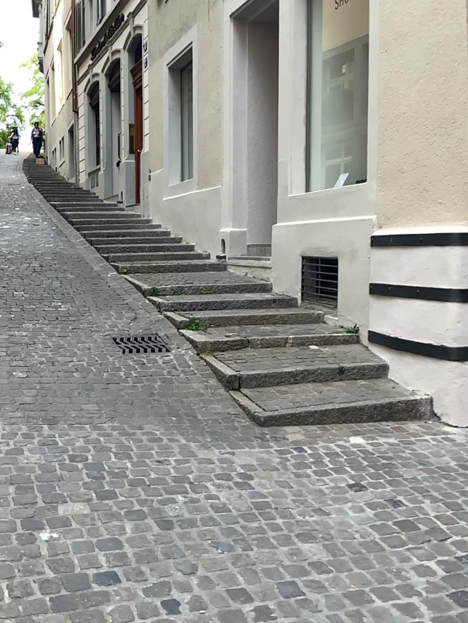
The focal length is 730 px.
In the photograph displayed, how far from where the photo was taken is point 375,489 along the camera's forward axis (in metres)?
3.51

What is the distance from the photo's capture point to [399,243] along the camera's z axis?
4822mm

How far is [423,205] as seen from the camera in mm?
4866

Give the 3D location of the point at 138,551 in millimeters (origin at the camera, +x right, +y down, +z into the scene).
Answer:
(-350, 880, 2722)

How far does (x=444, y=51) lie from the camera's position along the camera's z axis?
4.73 m

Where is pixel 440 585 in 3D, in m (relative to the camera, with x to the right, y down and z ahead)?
(0.74, 0.98, 2.71)

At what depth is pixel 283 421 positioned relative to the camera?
4340 mm

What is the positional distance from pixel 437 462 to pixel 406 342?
1.07 metres

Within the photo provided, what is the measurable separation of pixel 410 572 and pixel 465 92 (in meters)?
3.08

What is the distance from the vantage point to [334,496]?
340 cm

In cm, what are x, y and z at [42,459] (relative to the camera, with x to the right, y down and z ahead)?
(-88, 68, 338)

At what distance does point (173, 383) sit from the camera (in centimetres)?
479

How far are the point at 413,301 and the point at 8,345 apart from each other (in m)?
2.73

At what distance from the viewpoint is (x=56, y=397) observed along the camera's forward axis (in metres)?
4.20

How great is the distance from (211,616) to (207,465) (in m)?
1.21

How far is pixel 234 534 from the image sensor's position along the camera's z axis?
2.94 meters
